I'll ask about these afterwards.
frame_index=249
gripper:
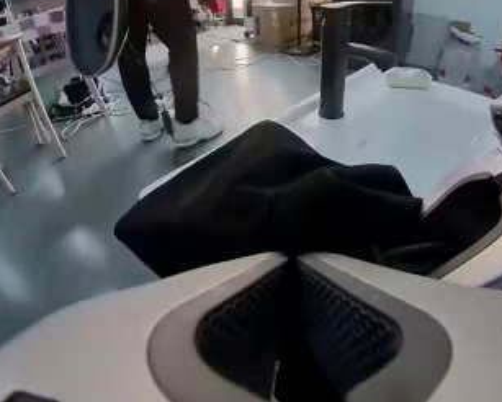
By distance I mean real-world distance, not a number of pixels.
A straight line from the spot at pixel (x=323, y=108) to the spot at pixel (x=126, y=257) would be 0.77m long.
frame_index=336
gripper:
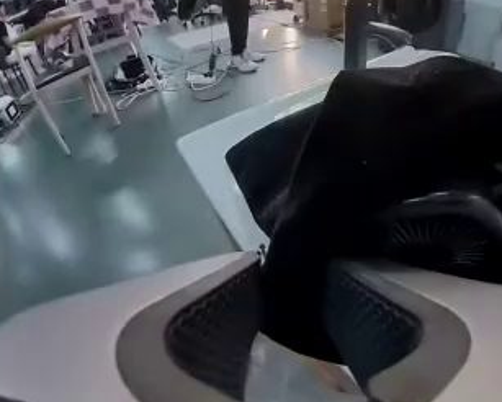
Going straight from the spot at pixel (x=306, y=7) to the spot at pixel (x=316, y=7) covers 0.19m.
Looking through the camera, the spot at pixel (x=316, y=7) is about 2.12m away.
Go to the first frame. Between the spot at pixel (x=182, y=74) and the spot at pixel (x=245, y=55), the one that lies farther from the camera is the spot at pixel (x=245, y=55).
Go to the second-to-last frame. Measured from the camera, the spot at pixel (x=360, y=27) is 1.46m away.
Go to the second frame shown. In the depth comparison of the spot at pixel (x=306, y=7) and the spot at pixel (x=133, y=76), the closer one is the spot at pixel (x=133, y=76).
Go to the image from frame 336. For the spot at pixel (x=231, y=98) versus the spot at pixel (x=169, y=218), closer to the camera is the spot at pixel (x=169, y=218).
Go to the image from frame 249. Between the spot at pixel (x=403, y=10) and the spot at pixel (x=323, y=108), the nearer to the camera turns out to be the spot at pixel (x=323, y=108).
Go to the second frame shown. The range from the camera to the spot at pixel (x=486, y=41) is 1.22m.
